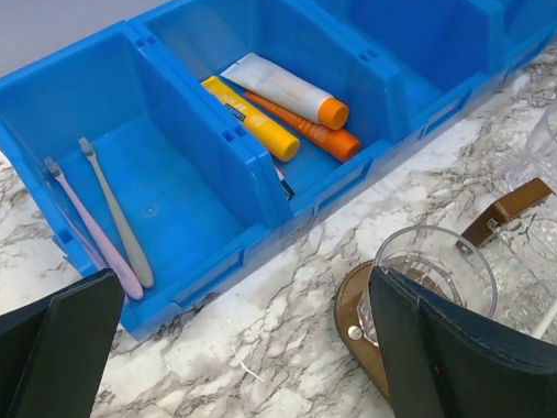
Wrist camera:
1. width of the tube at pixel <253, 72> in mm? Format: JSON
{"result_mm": 35}
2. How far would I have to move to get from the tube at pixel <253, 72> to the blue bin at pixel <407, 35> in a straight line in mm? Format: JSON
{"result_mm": 194}
